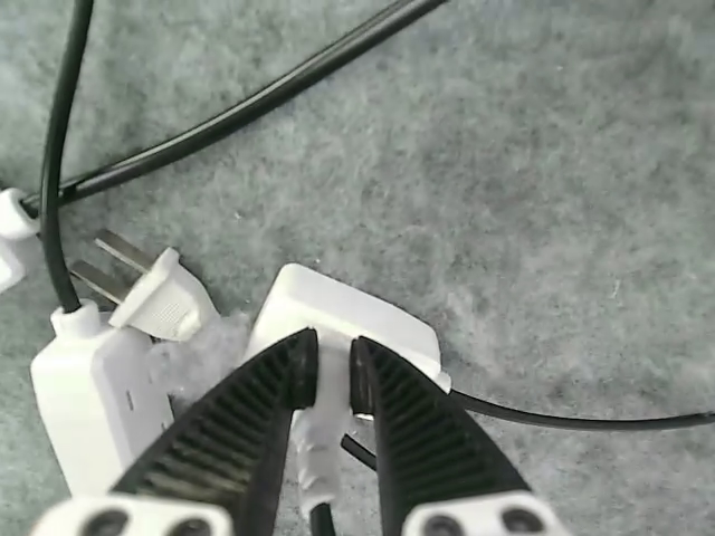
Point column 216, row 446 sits 8.6 cm from the camera.
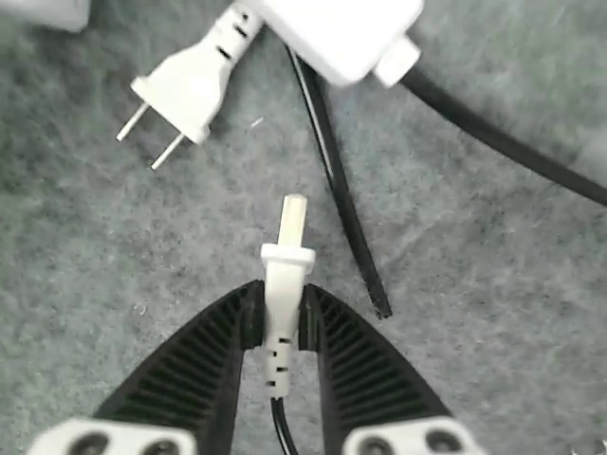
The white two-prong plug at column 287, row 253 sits 12.5 cm from the camera.
